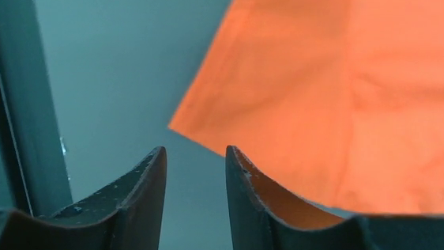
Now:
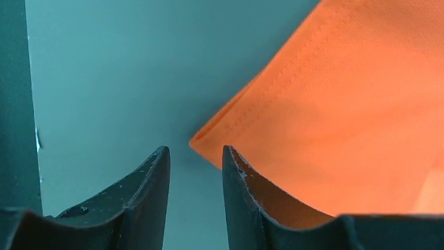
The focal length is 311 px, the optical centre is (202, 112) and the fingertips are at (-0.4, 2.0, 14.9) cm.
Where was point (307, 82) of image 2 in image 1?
[237, 64]
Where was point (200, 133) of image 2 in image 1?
[173, 116]
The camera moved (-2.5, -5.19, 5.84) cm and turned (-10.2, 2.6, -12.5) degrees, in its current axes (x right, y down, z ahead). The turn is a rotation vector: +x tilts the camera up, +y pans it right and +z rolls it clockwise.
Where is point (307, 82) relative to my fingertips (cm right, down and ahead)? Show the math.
Match in image 1: (237, 64)
Lens distortion: small
Corrected for the turn = (237, 64) rotated by (10.2, -2.6, 12.5) degrees = (240, 14)
Shift in y = 14 − 82 = -68 px
Pixels from centre = 14 − 112 = -98 px
Depth = (focal length × move down − pixels from centre × move ahead) ÷ shift = (311 × (-5.19) − (-98) × 5.84) ÷ (-68) = (-1614.09 − (-572.32)) ÷ (-68) = -1041.77 ÷ (-68) = 15.3 cm
Right of the camera = (x − centre x) × depth ÷ focal length = (307 − 202) × 15.3 ÷ 311 = 5.2 cm
Down from the camera = (y − centre y) × depth ÷ focal length = (82 − 112) × 15.3 ÷ 311 = -1.5 cm
Offset = (right, down, depth) − fingertips = (5.2, -1.5, 15.3) − (-0.4, 2.0, 14.9) = (5.6, -3.5, 0.4) cm
Between the fingers? no
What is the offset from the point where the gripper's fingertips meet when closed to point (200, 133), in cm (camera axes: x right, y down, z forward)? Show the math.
Match in image 1: (173, 116)
Lens distortion: small
Corrected for the turn = (173, 116) rotated by (10.2, -2.6, 12.5) degrees = (164, 52)
Shift in y = 52 − 133 = -81 px
Pixels from centre = 52 − 112 = -60 px
Depth = (focal length × move down − pixels from centre × move ahead) ÷ shift = (311 × (-5.19) − (-60) × 5.84) ÷ (-81) = (-1614.09 − (-350.4)) ÷ (-81) = -1263.69 ÷ (-81) = 15.6 cm
Right of the camera = (x − centre x) × depth ÷ focal length = (200 − 202) × 15.6 ÷ 311 = -0.1 cm
Down from the camera = (y − centre y) × depth ÷ focal length = (133 − 112) × 15.6 ÷ 311 = 1.1 cm
Offset = (right, down, depth) − fingertips = (-0.1, 1.1, 15.6) − (-0.4, 2.0, 14.9) = (0.3, -0.9, 0.7) cm
Between the fingers? maybe
